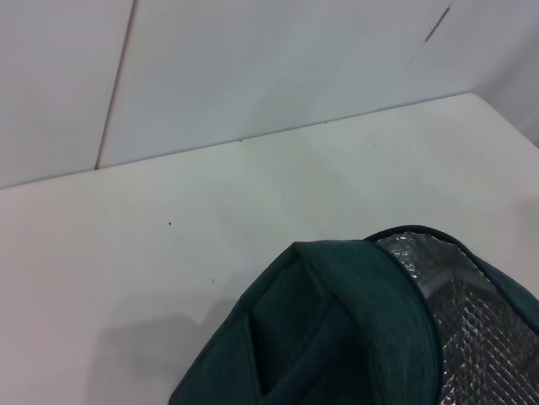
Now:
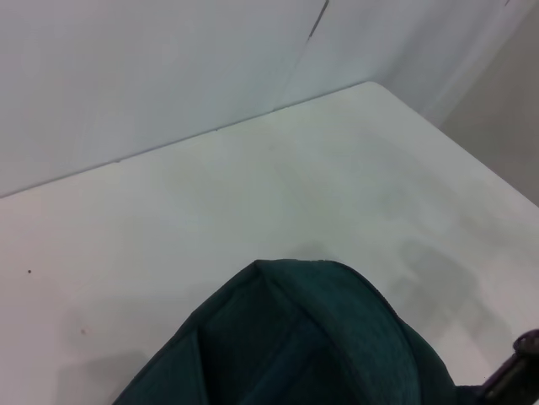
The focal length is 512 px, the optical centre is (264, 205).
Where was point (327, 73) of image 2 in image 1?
[433, 80]
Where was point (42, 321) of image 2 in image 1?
[180, 267]
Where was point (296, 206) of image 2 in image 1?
[397, 201]
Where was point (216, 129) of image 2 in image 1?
[325, 122]
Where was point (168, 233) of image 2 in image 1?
[282, 209]
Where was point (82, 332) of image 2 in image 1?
[212, 281]
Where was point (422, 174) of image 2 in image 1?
[520, 187]
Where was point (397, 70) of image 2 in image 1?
[498, 85]
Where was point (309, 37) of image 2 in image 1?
[425, 42]
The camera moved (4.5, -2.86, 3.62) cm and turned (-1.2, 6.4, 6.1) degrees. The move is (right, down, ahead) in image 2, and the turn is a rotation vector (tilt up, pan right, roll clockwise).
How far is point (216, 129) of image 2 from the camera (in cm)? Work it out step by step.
Same point in image 1: (325, 122)
Lens distortion: small
Corrected for the turn = (325, 122) rotated by (1.2, -6.4, -6.1) degrees = (258, 109)
Disparity in x = 258 - 216 = 42 px
Pixels from centre = 258 - 264 = -6 px
Depth = (focal length * move right - pixels from centre * move ahead) / disparity = (512 * 4.5 - (-6) * 3.62) / 42 = (2304 - (-21.72)) / 42 = 2325.72 / 42 = 55.4 cm
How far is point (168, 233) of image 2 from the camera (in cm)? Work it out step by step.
Same point in image 1: (282, 209)
Lens distortion: small
Corrected for the turn = (282, 209) rotated by (1.2, -6.4, -6.1) degrees = (225, 199)
Disparity in x = 225 - 168 = 57 px
Pixels from centre = 225 - 264 = -39 px
Depth = (focal length * move right - pixels from centre * move ahead) / disparity = (512 * 4.5 - (-39) * 3.62) / 57 = (2304 - (-141.18)) / 57 = 2445.18 / 57 = 42.9 cm
